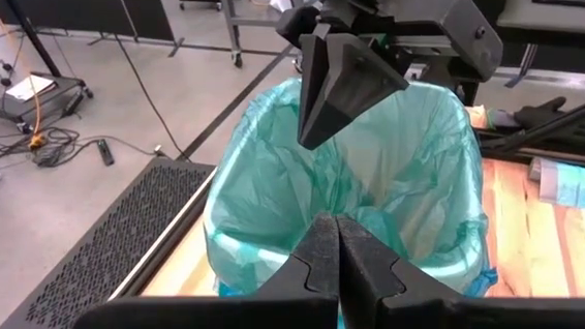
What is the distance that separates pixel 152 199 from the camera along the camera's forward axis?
0.950 metres

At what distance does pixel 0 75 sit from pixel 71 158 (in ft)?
4.695

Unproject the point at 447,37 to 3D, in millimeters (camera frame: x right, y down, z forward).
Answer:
(70, -58, 150)

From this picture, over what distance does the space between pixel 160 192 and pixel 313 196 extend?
0.744m

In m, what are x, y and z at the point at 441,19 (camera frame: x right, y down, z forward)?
(0.065, -0.063, 0.144)

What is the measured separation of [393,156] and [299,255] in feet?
0.932

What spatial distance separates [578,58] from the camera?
208.8cm

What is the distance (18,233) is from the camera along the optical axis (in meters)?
1.709

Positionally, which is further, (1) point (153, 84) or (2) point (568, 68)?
(1) point (153, 84)

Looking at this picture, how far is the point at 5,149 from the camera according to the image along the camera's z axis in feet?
7.369

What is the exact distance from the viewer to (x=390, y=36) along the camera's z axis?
0.641ft

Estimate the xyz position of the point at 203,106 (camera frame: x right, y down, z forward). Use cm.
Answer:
(-62.9, -41.2, 241.2)

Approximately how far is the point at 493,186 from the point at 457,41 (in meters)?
0.542

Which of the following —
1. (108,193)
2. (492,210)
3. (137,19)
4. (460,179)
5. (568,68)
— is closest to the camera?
(460,179)

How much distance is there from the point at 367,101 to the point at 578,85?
2665 millimetres

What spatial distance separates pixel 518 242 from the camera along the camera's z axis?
1.646ft

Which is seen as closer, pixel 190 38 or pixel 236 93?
pixel 236 93

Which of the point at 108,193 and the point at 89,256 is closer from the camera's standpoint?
the point at 89,256

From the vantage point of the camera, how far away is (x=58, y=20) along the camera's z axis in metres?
3.213

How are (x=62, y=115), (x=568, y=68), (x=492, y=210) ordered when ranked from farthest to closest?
(x=62, y=115) > (x=568, y=68) > (x=492, y=210)

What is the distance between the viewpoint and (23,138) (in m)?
2.336

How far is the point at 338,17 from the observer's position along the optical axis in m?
0.219

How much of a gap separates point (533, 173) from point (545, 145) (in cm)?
8.2
